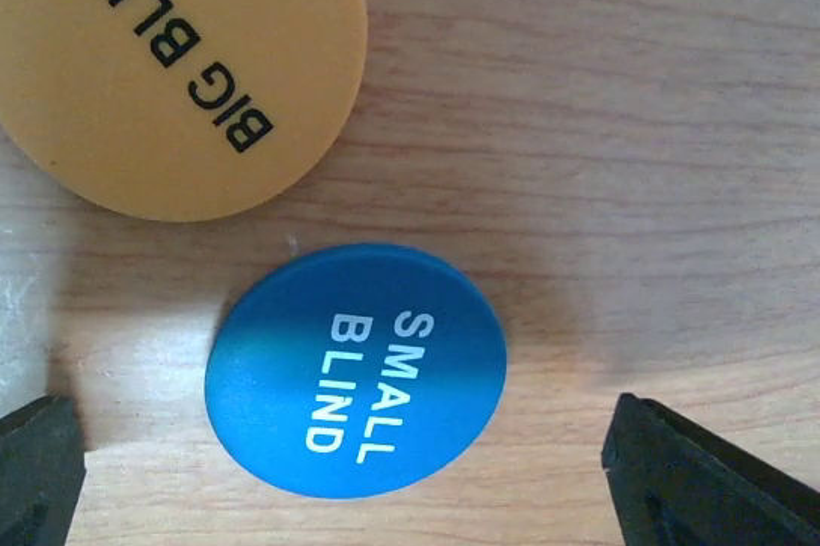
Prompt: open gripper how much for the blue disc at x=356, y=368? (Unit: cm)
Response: 4.9 cm.

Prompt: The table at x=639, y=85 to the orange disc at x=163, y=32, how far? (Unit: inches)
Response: 2.6 in.

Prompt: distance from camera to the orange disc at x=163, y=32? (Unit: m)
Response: 0.072 m.

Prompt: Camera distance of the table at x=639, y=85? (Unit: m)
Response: 0.085 m.

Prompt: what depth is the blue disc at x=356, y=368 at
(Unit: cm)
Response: 9.4 cm.

